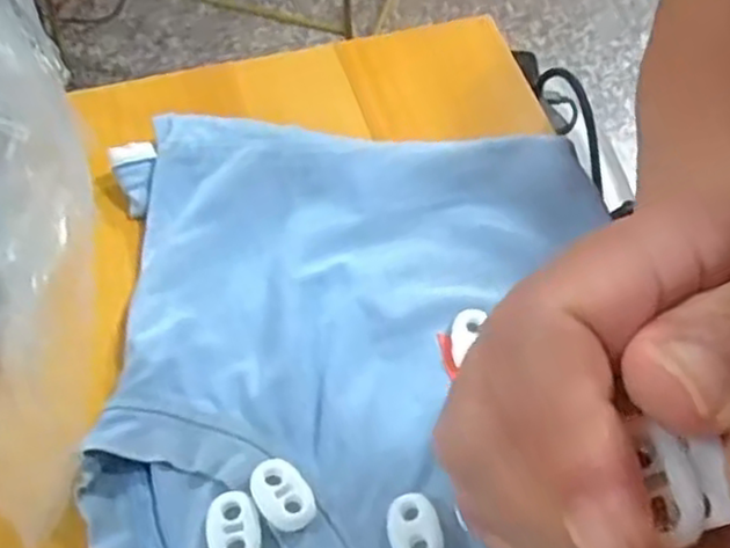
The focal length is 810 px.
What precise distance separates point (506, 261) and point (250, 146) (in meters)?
0.102

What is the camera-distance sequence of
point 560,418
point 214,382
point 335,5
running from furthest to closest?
point 335,5 → point 214,382 → point 560,418

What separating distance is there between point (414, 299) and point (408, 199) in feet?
0.142

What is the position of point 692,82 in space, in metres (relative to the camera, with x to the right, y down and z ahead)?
(0.116, -0.068, 0.285)

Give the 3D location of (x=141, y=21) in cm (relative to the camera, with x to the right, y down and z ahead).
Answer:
(-31.6, -35.8, 116.3)

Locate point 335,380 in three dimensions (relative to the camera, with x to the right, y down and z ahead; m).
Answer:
(-0.009, 0.034, 0.262)

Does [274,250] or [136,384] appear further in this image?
[274,250]

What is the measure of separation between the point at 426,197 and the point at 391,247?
25 mm

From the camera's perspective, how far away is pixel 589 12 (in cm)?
118.3

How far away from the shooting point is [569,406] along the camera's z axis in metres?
0.129

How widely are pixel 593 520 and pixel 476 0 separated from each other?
1201 millimetres

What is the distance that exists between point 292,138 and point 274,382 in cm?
9.7

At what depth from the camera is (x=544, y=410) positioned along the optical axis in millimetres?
130

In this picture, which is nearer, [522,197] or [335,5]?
[522,197]

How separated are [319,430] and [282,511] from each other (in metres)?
0.028

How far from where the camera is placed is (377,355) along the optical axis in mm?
270

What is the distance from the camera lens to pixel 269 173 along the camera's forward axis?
0.300 m

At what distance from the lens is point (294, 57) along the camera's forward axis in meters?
0.355

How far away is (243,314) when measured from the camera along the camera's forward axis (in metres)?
0.277

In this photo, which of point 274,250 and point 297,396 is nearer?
point 297,396

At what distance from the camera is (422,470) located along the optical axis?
0.817ft

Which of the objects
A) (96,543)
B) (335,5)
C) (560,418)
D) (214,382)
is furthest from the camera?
(335,5)

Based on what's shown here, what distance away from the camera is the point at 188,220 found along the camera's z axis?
288 millimetres
